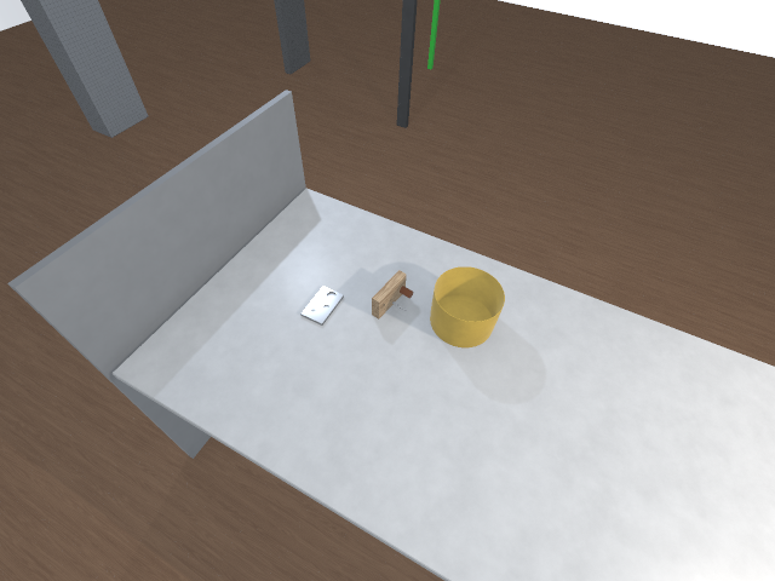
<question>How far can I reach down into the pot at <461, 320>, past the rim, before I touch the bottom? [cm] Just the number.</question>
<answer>11.5</answer>
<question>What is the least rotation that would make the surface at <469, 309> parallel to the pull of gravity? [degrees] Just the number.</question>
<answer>90</answer>
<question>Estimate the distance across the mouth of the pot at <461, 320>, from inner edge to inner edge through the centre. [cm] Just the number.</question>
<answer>17.0</answer>
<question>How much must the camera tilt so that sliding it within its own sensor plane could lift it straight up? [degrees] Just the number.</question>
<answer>51</answer>
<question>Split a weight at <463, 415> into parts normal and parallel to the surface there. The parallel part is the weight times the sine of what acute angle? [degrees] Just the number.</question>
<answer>0</answer>
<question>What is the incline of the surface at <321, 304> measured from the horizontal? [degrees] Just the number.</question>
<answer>2</answer>
